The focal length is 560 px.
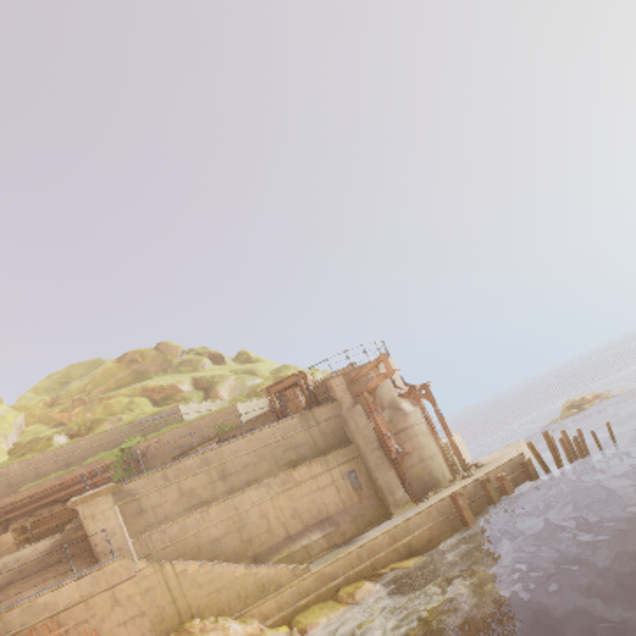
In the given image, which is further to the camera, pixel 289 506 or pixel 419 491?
pixel 419 491

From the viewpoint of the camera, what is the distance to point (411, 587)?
65.8ft

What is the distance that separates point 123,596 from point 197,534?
4212 millimetres

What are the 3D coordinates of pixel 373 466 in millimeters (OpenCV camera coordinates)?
(2596, 6886, 24905)

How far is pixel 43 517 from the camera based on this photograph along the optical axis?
82.1 ft

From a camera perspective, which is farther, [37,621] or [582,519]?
[582,519]

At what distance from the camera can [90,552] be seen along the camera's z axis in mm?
20696

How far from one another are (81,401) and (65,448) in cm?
1123

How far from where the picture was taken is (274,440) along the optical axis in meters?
24.4

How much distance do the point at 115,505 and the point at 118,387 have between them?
23055 mm

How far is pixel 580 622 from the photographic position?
11.5m

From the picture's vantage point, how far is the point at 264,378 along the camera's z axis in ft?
141

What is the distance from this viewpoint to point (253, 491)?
23174 millimetres

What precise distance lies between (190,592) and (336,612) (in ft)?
16.2

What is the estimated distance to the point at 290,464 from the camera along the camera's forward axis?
959 inches

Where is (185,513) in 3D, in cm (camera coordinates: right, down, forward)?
(-505, 780, 2215)

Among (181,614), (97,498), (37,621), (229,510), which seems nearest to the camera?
(37,621)

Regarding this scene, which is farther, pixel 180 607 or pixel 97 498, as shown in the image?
pixel 97 498

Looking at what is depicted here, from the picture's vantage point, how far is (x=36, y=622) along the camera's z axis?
16788mm

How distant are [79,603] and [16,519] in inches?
511

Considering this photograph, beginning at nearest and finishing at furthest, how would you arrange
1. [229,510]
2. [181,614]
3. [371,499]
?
[181,614] < [229,510] < [371,499]

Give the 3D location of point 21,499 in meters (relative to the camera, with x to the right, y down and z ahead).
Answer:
(-13.86, 8.88, 27.99)

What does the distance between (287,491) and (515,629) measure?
41.4ft
